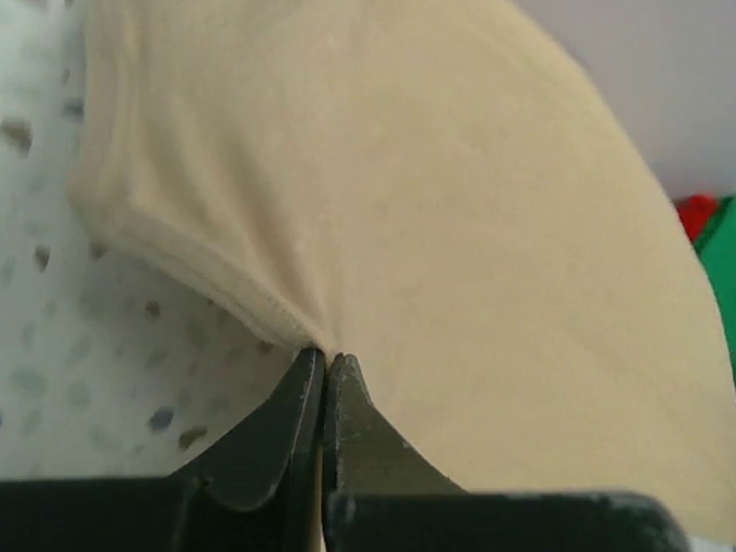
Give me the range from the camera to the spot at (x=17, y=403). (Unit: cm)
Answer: 29.9 centimeters
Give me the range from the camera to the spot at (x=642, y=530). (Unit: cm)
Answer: 3.2 centimeters
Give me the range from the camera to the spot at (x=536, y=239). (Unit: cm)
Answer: 46.4 centimeters
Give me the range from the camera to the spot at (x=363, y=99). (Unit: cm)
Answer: 37.6 centimeters
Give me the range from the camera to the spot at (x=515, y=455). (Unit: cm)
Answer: 41.7 centimeters
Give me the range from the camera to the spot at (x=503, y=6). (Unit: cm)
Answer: 46.6 centimeters
